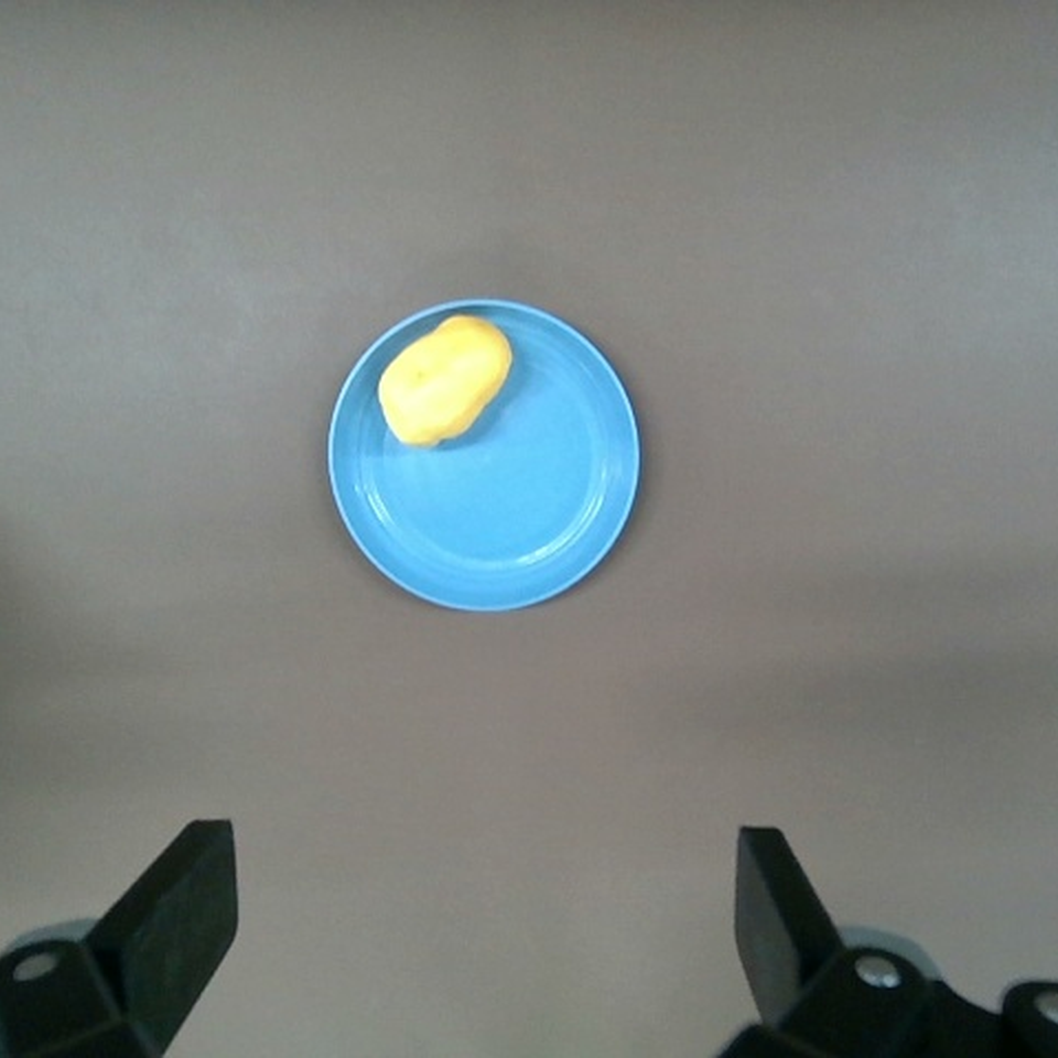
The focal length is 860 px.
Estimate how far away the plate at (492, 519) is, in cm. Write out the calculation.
Actual size ≈ 20.0 cm
Edges: (483, 300), (483, 609)
Size in pixels = 609 - 300 = 309 px
Depth = focal length * actual size / size in pixels = 860 * 20.0 / 309 = 55.7 cm
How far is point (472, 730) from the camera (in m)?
0.595
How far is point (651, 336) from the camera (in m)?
0.556
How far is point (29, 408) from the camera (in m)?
0.572
